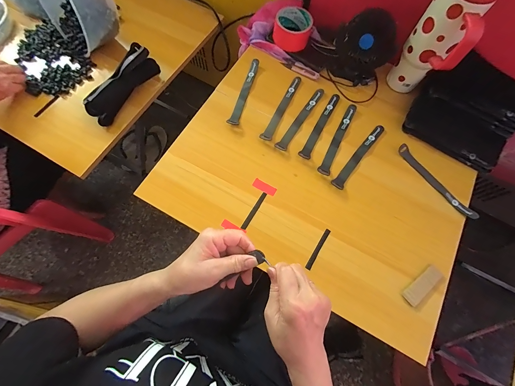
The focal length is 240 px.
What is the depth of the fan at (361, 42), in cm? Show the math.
Opposite edges: (364, 9), (364, 85)
Physical size ~ 16.4 cm
Apparent size = 85 - 9 = 76 px
Depth = focal length * physical size / apparent size = 240 * 16.4 / 76 = 51.8 cm
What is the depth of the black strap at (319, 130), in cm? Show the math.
Opposite edges: (335, 94), (303, 158)
Physical size ~ 15.8 cm
Apparent size = sqrt((335 - 303)**2 + (158 - 94)**2) = 72 px
Depth = focal length * physical size / apparent size = 240 * 15.8 / 72 = 52.7 cm
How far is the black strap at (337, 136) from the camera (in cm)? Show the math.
Opposite edges: (351, 104), (322, 174)
Physical size ~ 16.3 cm
Apparent size = sqrt((351 - 322)**2 + (174 - 104)**2) = 76 px
Depth = focal length * physical size / apparent size = 240 * 16.3 / 76 = 51.5 cm
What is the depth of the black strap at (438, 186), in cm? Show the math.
Opposite edges: (399, 146), (474, 219)
Physical size ~ 21.4 cm
Apparent size = sqrt((474 - 399)**2 + (219 - 146)**2) = 105 px
Depth = focal length * physical size / apparent size = 240 * 21.4 / 105 = 48.9 cm
